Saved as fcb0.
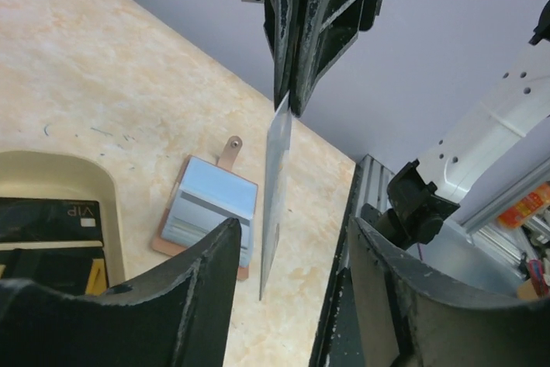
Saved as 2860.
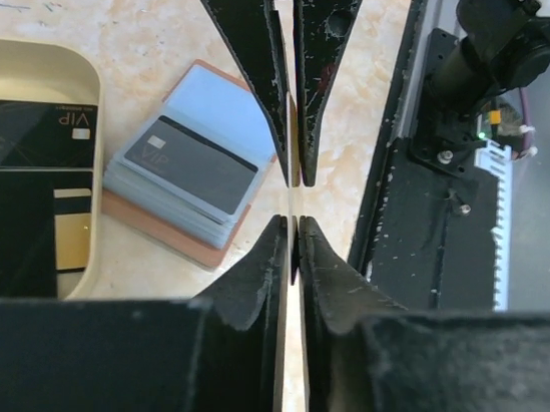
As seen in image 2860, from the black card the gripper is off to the right.
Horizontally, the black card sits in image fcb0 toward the left.
